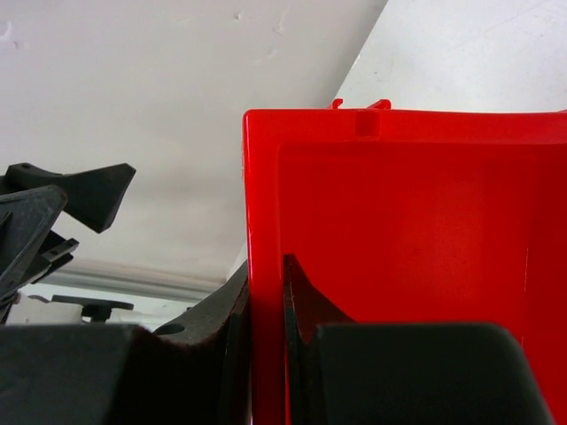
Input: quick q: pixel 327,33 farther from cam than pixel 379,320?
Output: Yes.
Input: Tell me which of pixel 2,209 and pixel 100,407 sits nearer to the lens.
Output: pixel 100,407
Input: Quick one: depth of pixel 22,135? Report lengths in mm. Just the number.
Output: 533
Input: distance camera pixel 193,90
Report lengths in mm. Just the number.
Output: 538
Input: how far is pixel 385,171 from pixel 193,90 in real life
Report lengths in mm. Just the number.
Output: 451
